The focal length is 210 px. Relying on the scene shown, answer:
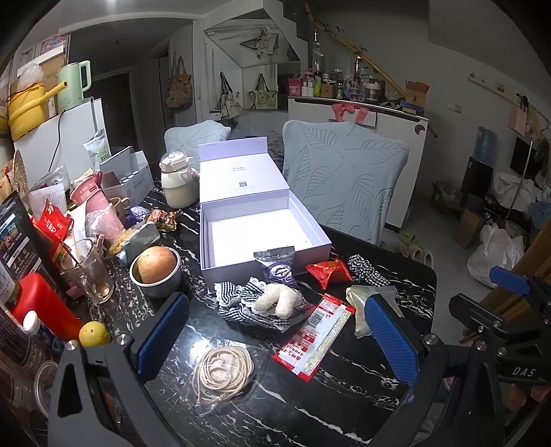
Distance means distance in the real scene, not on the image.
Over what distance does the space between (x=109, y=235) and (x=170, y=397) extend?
1.213 ft

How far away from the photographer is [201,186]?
51.5 cm

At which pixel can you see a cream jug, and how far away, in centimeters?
(177,182), 51.4 centimeters

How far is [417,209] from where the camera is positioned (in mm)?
1945

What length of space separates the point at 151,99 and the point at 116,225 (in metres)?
3.230

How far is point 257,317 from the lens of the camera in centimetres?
24.5

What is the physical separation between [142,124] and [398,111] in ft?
12.107

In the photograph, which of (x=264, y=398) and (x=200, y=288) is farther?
(x=200, y=288)

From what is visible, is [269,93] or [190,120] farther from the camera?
[269,93]

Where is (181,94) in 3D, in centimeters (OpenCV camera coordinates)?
(-99.2, -146.6, 173.6)

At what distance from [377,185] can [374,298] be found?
60.4cm

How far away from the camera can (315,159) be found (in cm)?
69.6

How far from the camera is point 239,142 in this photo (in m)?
0.626

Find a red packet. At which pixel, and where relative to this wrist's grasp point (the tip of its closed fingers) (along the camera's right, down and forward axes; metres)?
(327, 272), offset (0.088, 0.031, 0.207)

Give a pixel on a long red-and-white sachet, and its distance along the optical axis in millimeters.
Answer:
[315, 339], 263 millimeters

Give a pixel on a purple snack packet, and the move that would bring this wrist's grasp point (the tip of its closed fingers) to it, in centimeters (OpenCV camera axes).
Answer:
(277, 266), offset (0.5, 1.6, 17.5)

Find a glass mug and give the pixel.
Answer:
[88,272]

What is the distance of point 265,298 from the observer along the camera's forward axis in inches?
9.58

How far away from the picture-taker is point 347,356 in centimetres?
24.6

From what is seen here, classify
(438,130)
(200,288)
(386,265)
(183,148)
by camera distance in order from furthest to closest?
1. (438,130)
2. (183,148)
3. (386,265)
4. (200,288)

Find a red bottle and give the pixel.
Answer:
(41,306)

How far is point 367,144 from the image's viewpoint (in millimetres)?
608

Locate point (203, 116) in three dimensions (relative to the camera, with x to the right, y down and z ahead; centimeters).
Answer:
(-70.3, -114.2, 177.5)
